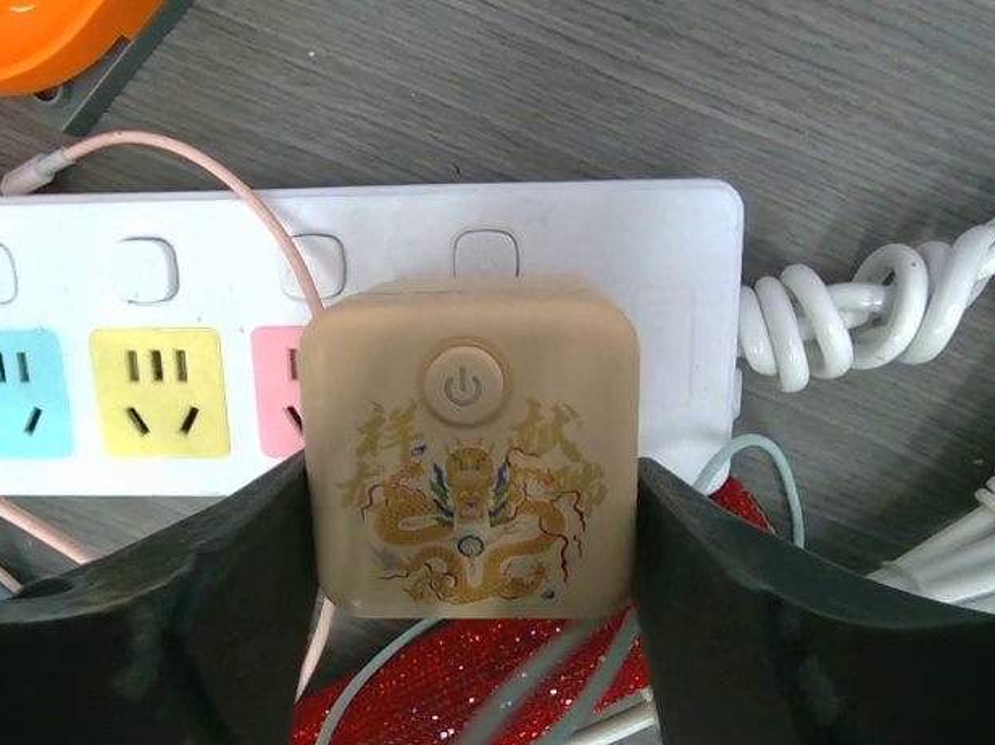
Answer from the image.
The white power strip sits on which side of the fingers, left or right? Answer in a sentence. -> With respect to the fingers, the white power strip is located on the left.
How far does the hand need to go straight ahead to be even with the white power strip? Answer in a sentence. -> Counting only the direction the gripper points, the white power strip is ahead of the jaw tips by 4.7 cm.
